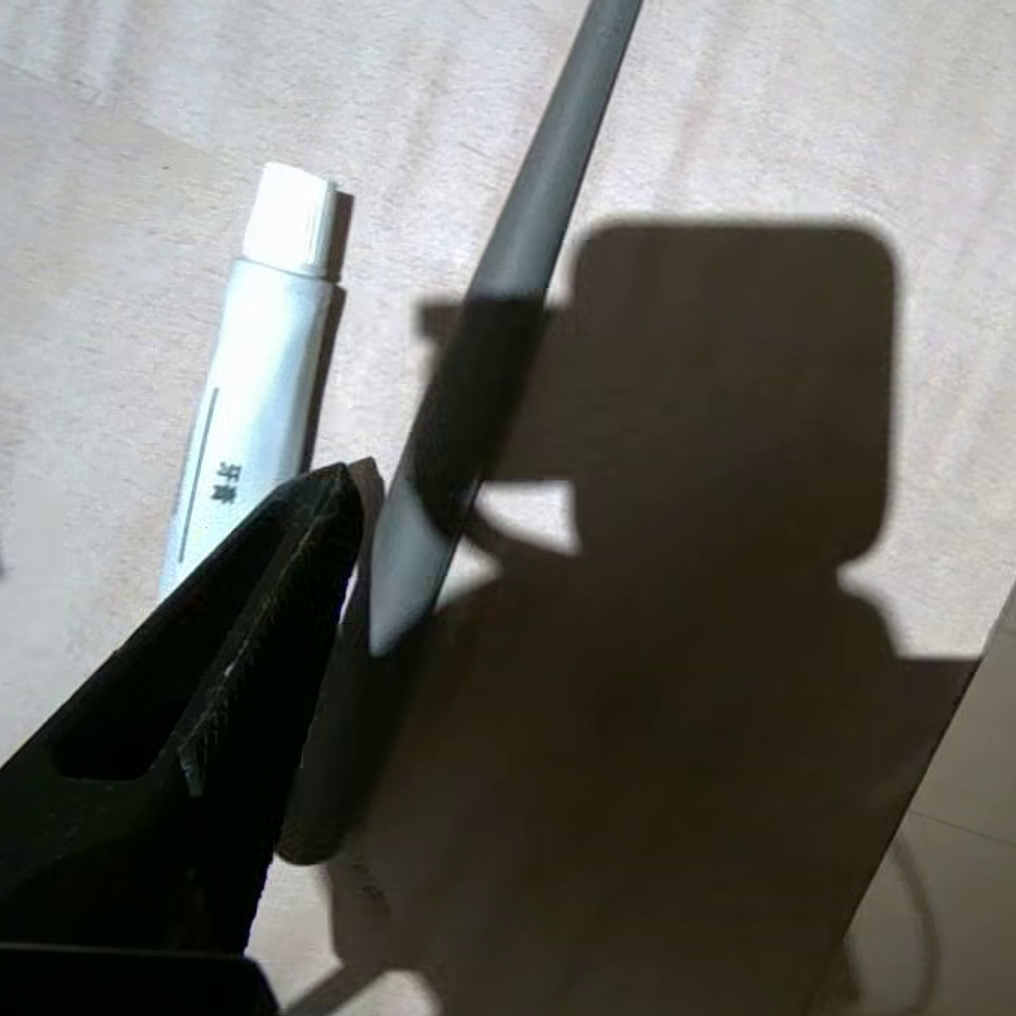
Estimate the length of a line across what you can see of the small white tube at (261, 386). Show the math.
Real size ≈ 1.4 cm
Endpoints: (207, 374), (321, 400)
Apparent size = sqrt((321 - 207)^2 + (400 - 374)^2) = 117 px
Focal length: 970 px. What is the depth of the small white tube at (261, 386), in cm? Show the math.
Distance = focal length * real size / apparent size = 970 * 1.4 / 117 = 11.6 cm
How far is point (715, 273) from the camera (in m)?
0.134
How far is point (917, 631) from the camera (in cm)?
14.4
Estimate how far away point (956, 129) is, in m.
0.133
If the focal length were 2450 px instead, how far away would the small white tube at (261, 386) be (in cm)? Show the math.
Distance = focal length * real size / apparent size = 2450 * 1.4 / 117 = 29.3 cm
